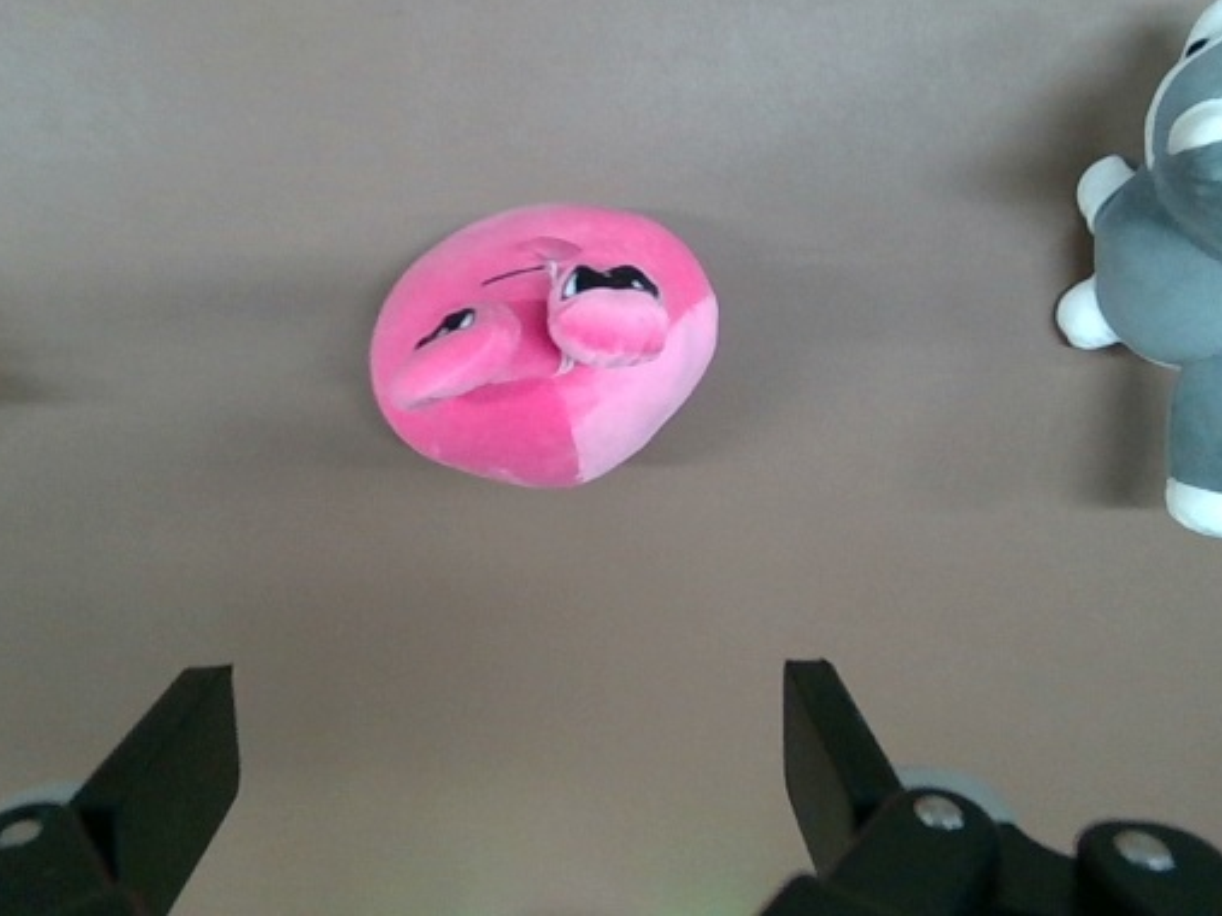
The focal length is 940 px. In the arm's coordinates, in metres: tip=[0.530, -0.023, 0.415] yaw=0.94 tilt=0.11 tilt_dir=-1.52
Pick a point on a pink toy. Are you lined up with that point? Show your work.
Pink toy: at (548, 336)
Spot straight below the gripper: (592, 364)
Gap right in the image ≈ -0.019 m
Gap up in the image ≈ 0.016 m
Image right, in the arm's axes = (cos(yaw), sin(yaw)) = (cos(0.94), sin(0.94)) = (0.590, 0.808)
Image up, in the arm's axes = (-sin(yaw), cos(yaw)) = (-0.808, 0.590)
Move = gap right * image right + gap up * image up = -0.019 * (0.590, 0.808) + 0.016 * (-0.808, 0.590) = (-0.024, -0.006) m
Target = tip + move = (0.530, -0.023) + (-0.024, -0.006) = (0.506, -0.029) m
Length of the move = sqrt((-0.024)^2 + (-0.006)^2) = 0.025 m
Lined up (within 0.02 m)? 0.025 >= 0.02, so no
